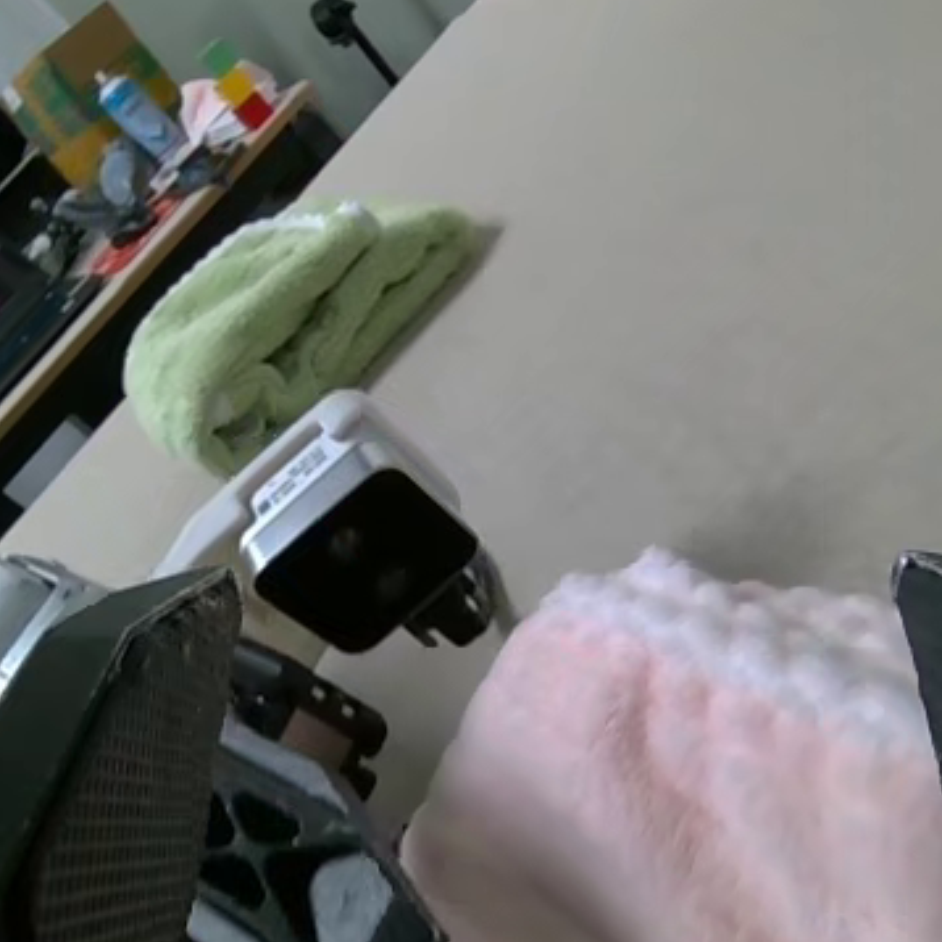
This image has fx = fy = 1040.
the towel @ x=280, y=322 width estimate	159mm.
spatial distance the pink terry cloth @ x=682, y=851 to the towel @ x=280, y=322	335mm.
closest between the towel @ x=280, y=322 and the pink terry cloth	The pink terry cloth.
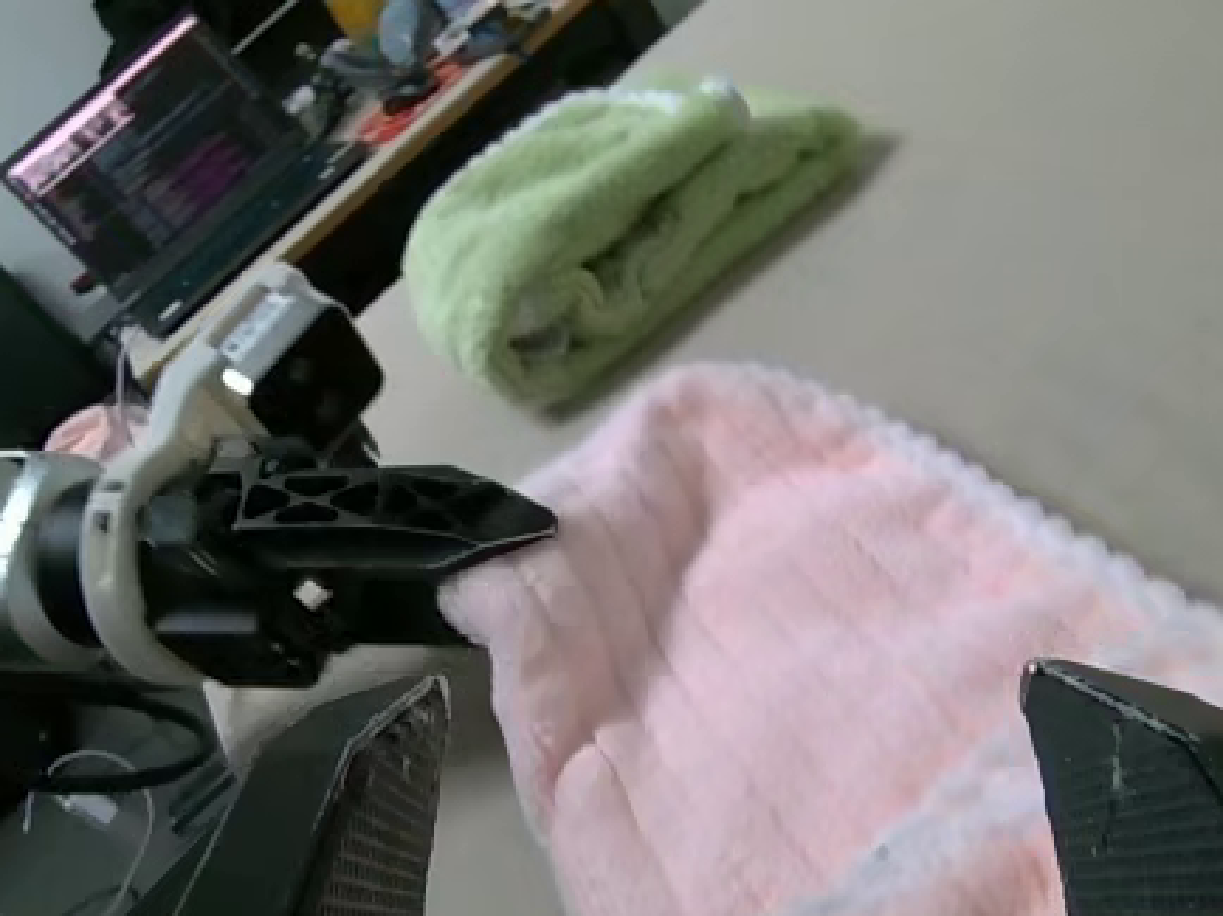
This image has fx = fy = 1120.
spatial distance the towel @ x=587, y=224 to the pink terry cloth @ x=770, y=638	210mm.
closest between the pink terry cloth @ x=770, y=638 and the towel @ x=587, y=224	The pink terry cloth.
